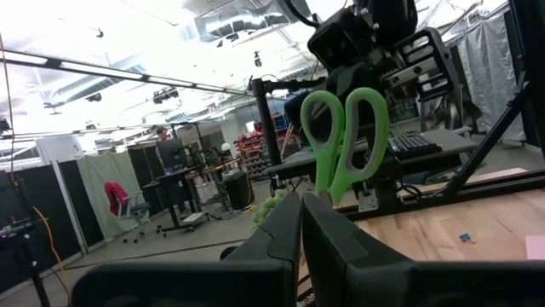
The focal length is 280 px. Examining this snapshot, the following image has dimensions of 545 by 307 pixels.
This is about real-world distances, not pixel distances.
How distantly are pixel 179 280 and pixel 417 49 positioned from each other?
255mm

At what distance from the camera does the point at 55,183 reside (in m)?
3.739

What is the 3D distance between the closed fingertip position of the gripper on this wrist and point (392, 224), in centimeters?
61.5

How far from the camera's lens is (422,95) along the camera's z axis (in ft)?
0.794

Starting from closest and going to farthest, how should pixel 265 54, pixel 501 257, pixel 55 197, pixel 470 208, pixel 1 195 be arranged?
pixel 501 257 < pixel 470 208 < pixel 1 195 < pixel 55 197 < pixel 265 54

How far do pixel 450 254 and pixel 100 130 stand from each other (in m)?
5.153

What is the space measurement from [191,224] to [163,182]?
0.752 metres

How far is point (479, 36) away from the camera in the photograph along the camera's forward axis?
3526mm

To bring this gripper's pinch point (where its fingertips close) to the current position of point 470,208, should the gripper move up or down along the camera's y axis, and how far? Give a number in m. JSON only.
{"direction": "down", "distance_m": 0.098}

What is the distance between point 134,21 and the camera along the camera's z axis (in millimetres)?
3407

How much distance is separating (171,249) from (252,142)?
209.0cm

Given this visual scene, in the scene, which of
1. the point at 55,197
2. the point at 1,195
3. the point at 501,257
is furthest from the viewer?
the point at 55,197

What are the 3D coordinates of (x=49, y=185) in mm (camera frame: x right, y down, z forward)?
(-3038, 395, 3677)

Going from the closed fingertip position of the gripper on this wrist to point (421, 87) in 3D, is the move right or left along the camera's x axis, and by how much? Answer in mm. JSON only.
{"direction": "right", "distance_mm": 117}

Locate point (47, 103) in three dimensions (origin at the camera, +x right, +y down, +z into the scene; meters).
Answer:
(-3.346, -0.771, 4.004)

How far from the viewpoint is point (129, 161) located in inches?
171.32

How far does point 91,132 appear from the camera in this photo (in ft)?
14.466

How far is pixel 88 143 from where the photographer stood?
4382mm

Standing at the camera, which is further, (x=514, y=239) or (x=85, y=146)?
(x=85, y=146)

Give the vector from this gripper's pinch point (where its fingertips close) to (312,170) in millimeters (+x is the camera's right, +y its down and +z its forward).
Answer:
(146, 40, 1055)

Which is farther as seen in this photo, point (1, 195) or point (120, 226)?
point (120, 226)

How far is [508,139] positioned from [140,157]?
5352mm

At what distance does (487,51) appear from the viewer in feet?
11.269

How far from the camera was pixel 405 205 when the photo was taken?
695 millimetres

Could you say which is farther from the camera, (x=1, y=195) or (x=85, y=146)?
(x=85, y=146)

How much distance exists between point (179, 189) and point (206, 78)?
77.73 inches

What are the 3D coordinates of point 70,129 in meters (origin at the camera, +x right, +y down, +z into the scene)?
(-3.201, -0.421, 4.265)
